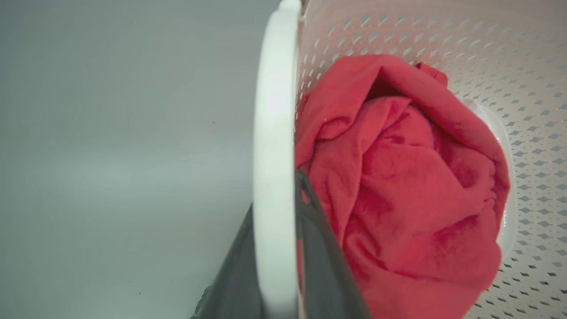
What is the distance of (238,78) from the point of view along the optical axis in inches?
14.96

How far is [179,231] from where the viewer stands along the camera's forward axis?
358mm

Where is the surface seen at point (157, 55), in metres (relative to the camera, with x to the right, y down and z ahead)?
(-0.218, -0.196, 0.362)

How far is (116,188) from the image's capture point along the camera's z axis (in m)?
0.347

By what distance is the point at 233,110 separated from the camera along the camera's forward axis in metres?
0.379

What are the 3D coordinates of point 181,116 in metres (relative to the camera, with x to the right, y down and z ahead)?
(-0.176, -0.090, 0.367)

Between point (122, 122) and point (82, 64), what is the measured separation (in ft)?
0.391

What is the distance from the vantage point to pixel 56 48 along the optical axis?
0.337 meters

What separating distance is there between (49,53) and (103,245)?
1.101ft

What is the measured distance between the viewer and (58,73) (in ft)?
1.105

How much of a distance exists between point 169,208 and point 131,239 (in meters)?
0.079

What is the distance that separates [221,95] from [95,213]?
0.938 feet

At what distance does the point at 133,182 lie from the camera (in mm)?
350

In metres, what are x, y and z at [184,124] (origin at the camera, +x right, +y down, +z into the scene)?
(-0.171, -0.077, 0.367)

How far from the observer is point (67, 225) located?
334mm

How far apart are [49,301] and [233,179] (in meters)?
0.360

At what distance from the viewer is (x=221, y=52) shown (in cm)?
37.6

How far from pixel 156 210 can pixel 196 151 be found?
11.7cm
